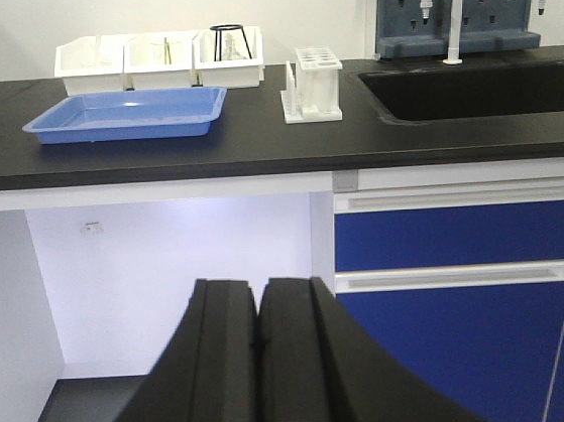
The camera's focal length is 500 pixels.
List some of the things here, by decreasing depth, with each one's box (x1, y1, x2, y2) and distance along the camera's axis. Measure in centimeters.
1. white plastic bin: [54, 34, 134, 96], 128.6 cm
2. white plastic bin: [124, 31, 196, 90], 121.6 cm
3. black wire stand: [209, 24, 252, 61], 116.7 cm
4. white plastic bin: [194, 26, 264, 88], 113.9 cm
5. blue plastic tray: [22, 87, 227, 144], 103.7 cm

